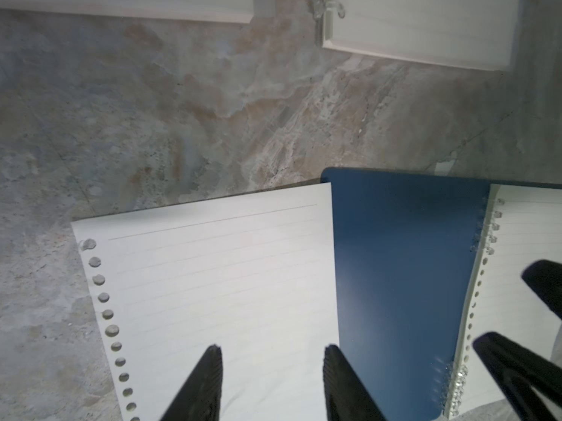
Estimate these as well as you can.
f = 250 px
(1) Does nudging the notebook located at (431,22) on its right side, as the camera sees it, move it closer or farther, relative to the lined page located at (217,271)?
Solution: closer
(2) If the lined page located at (217,271) were moved slightly leftward in the frame, would it get farther from the spiral binding located at (486,238) in the image?
Solution: yes
(3) Which side edge, right or left, would the spiral binding located at (486,238) leave the frame through if it took the shortest horizontal path out?
Solution: right
(4) Panning which way, left or right, would bring the notebook located at (431,22) through the centre of the view before it exits?
Solution: right
